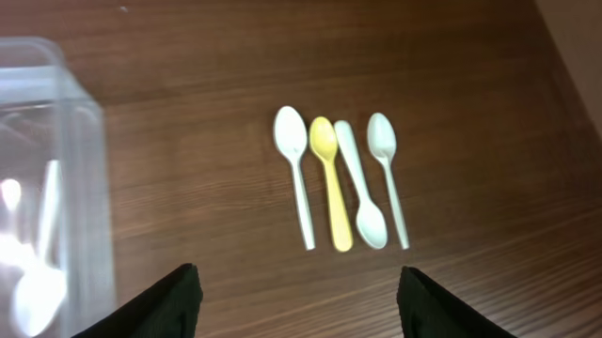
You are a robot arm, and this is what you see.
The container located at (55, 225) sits thirty-two centimetres from the gripper's fingertips.
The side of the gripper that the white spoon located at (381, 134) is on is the right.
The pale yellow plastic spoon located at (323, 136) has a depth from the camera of thirty-seven centimetres.
